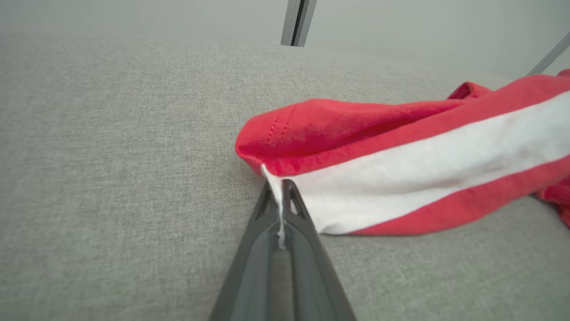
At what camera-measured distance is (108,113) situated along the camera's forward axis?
123mm

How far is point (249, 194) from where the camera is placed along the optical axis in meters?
0.107

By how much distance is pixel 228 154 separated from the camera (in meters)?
0.120

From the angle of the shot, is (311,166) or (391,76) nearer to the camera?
(311,166)

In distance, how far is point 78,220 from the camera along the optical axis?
0.084m

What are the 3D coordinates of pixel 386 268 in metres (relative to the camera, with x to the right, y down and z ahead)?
(0.046, 0.044, 0.097)

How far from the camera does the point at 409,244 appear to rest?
0.357ft

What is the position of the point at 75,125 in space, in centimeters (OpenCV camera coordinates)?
(-11.3, -2.5, 11.3)

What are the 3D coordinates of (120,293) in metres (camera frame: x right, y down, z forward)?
(-0.057, 0.042, 0.073)

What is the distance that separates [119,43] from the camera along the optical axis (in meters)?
0.185

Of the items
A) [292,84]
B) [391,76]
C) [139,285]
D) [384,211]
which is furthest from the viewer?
[391,76]

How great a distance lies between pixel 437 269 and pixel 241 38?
0.595 meters

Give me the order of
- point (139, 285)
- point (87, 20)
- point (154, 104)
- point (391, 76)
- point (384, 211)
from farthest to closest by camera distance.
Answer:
1. point (87, 20)
2. point (391, 76)
3. point (154, 104)
4. point (384, 211)
5. point (139, 285)

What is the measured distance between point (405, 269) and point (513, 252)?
0.078m

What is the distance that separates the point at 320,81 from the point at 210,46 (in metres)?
0.115

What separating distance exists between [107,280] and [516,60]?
1274mm

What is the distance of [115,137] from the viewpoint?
113 millimetres

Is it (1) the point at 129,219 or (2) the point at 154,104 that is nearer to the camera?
(1) the point at 129,219

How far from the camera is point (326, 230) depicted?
0.102 m

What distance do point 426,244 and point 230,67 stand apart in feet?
0.626

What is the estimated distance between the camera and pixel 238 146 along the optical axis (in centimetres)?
10.9

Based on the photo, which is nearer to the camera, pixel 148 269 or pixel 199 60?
pixel 148 269

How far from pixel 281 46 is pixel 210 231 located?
0.238 meters
